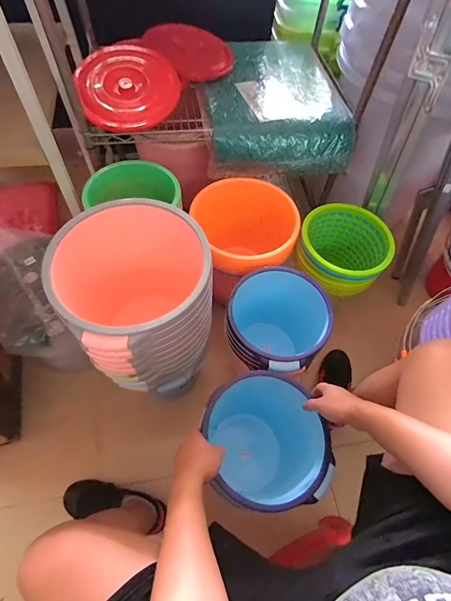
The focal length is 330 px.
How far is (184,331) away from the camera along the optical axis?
1.778ft

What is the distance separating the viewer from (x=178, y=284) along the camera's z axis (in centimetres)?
69.0

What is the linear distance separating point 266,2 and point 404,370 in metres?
1.318

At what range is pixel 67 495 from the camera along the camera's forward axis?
2.681ft

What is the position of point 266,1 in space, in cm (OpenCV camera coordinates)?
(14.6, -105.4, 115.1)

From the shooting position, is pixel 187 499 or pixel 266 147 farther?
pixel 266 147

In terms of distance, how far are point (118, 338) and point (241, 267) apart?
453 mm

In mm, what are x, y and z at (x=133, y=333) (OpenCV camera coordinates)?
(-129, 46, 458)

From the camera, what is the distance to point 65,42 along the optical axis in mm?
1037

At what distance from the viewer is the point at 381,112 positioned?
36.16 inches

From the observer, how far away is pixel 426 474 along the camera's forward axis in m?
0.421

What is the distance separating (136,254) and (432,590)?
24.59 inches

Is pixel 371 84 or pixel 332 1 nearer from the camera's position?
pixel 371 84

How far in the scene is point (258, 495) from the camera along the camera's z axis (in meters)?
0.776

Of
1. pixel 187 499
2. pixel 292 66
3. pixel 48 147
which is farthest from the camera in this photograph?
pixel 292 66

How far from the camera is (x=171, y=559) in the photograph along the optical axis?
1.253 ft

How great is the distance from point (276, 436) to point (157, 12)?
1.452 meters

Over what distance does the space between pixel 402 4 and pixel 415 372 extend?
76.5 cm

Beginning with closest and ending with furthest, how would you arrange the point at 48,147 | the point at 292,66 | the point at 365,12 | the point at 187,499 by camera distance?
the point at 187,499, the point at 48,147, the point at 365,12, the point at 292,66

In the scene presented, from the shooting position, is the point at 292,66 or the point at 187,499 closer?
the point at 187,499

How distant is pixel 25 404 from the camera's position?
3.079 feet

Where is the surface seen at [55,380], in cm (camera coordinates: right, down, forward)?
(-52.5, 24.8, 100.9)

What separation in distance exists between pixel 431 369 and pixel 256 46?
115.4 centimetres
